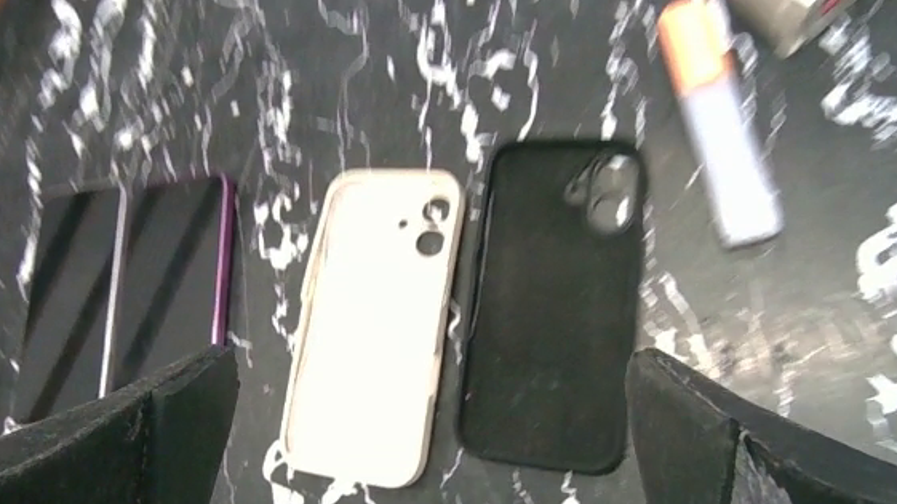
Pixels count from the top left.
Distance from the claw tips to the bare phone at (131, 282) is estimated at 31.8 cm.
